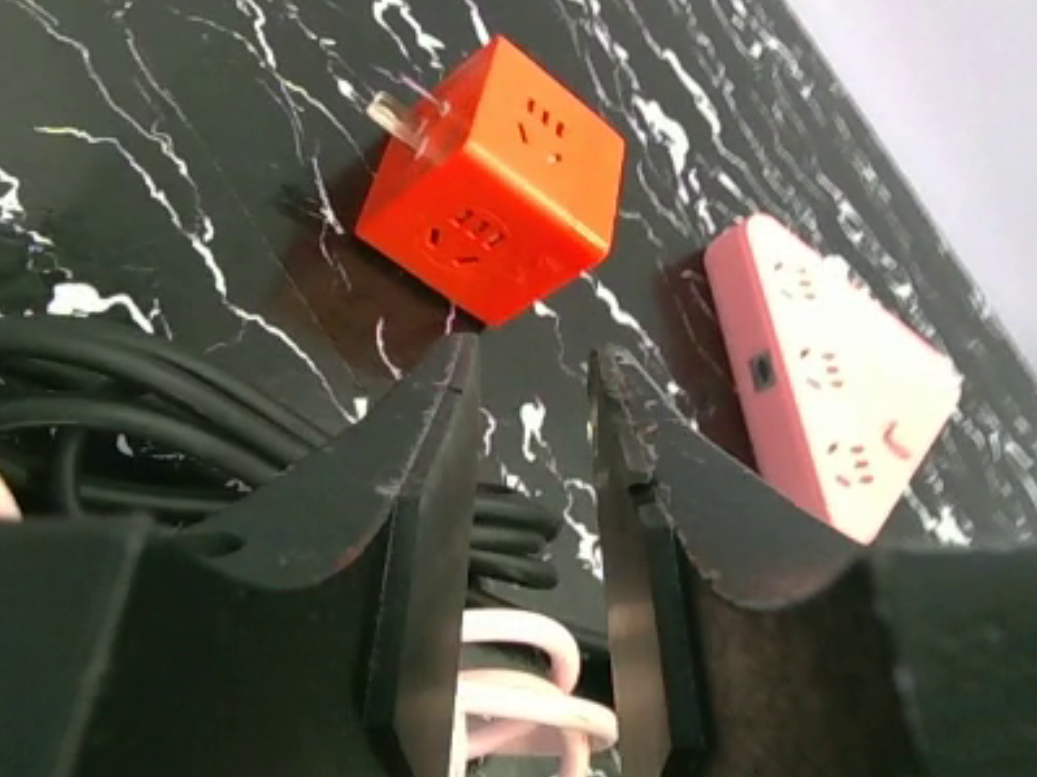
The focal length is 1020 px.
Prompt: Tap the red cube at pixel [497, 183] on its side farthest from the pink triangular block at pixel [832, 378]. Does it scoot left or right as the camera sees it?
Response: right

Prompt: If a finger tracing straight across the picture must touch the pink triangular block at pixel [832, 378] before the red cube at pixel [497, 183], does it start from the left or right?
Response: right

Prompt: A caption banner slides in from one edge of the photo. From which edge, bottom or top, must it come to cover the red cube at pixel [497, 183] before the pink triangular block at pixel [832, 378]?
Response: top

